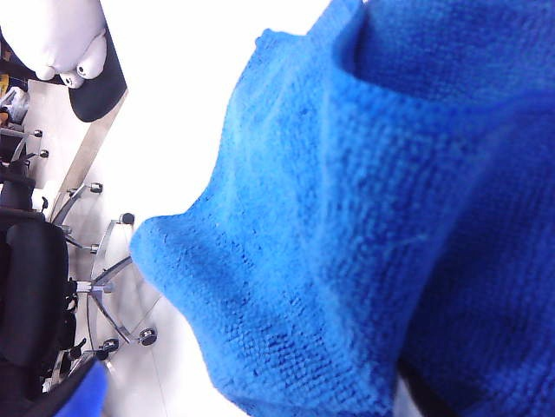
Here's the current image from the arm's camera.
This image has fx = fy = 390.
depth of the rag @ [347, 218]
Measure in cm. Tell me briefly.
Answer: 9.7 centimeters from the camera.
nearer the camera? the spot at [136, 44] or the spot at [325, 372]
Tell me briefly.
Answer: The nearer one is the spot at [325, 372].
